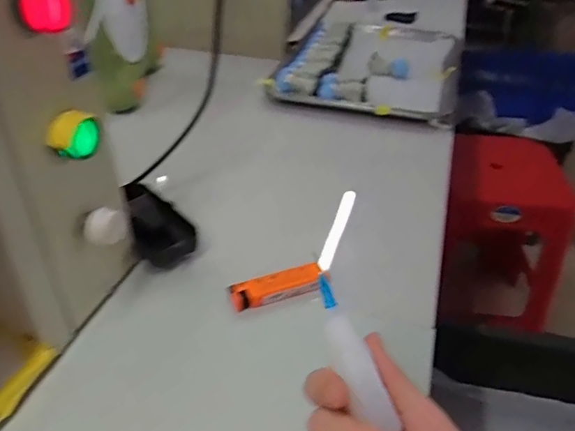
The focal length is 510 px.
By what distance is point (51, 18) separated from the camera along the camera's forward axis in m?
0.274

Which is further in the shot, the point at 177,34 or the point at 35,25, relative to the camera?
the point at 177,34

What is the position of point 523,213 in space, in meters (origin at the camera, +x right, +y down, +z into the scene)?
(0.498, -0.005, 1.070)

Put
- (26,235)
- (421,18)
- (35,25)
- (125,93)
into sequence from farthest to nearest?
(421,18)
(125,93)
(26,235)
(35,25)

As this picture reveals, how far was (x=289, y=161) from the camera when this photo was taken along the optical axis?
0.714 m

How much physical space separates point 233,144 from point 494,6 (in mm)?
2373

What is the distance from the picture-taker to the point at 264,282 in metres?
0.407

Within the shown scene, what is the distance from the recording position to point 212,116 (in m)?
0.741

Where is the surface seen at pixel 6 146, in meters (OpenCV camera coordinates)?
(-0.154, -0.038, 0.278)

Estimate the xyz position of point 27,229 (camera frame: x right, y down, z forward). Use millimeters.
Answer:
(-157, 9, 307)

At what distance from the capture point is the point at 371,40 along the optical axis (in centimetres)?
85.6

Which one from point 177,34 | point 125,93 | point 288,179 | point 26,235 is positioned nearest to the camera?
point 26,235

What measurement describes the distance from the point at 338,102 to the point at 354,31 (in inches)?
11.06

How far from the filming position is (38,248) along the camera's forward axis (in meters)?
0.319

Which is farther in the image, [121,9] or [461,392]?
[461,392]

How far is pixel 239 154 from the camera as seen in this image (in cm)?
74.8

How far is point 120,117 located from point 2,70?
39.6 centimetres

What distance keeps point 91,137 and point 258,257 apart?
1.580 ft

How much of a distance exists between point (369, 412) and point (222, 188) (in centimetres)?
56.3

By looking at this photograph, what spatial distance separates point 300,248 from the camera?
2.466 feet

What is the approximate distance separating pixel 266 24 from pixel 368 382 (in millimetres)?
637

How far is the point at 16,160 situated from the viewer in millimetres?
289

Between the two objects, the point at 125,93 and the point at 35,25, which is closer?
the point at 35,25
